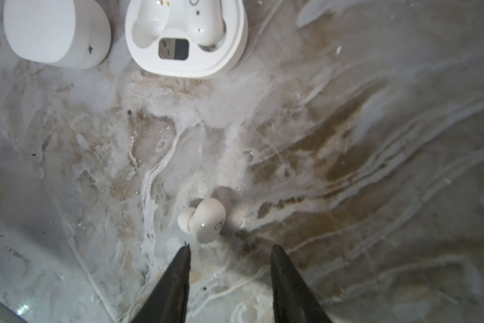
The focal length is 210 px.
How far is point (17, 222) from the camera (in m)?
0.176
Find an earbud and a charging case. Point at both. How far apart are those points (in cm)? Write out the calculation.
Earbud: pixel (203, 18), depth ≈ 7.9 cm
Charging case: pixel (162, 48), depth ≈ 9.2 cm
Offset in the image plane ≈ 2.1 cm
Depth offset = 9.2 - 7.9 = 1.3 cm
Straight-line distance = sqrt(offset in the image plane^2 + depth offset^2) = sqrt(2.1^2 + 1.3^2) = 2.5 cm
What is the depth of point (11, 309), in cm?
19.4
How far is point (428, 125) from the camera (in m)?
0.078
